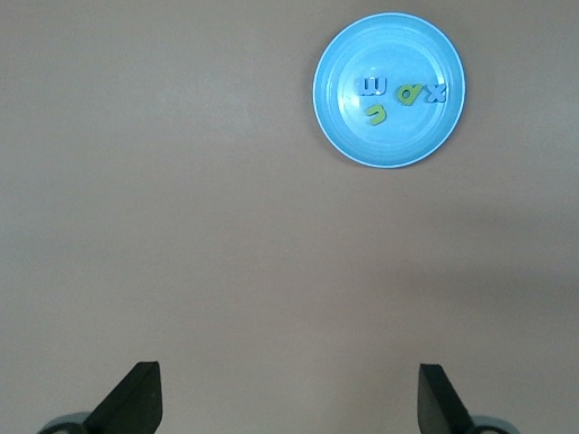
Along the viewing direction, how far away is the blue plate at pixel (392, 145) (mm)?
approx. 601 millimetres

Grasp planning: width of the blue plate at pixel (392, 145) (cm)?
approx. 20.0 centimetres

